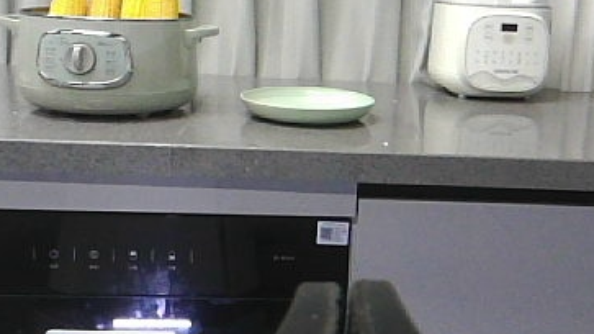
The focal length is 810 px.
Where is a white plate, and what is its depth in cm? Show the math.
Location: (321, 108)
Edges: (247, 105), (372, 105)
Size in pixels = 372 − 247 = 125 px
Actual size ≈ 17.1 cm
Distance = focal length × actual size ÷ size in pixels = 810 × 17.1 ÷ 125 = 110.8 cm
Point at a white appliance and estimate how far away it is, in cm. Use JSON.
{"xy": [491, 13], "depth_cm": 130.4}
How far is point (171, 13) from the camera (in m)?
1.12
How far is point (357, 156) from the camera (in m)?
0.94
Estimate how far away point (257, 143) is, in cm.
96.5
